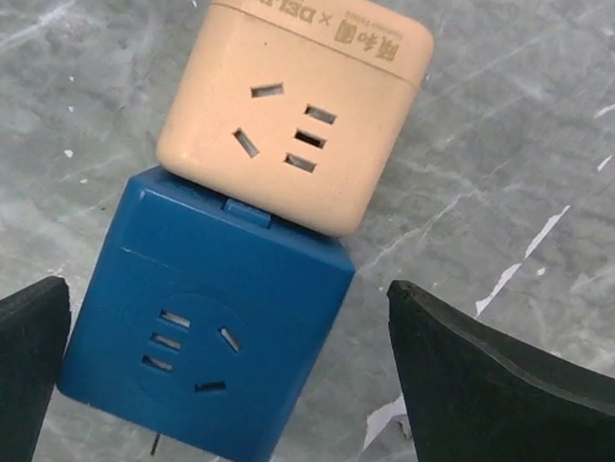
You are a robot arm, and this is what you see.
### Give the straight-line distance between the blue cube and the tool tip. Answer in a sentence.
The blue cube is located 2.1 cm from the end effector's fingertips.

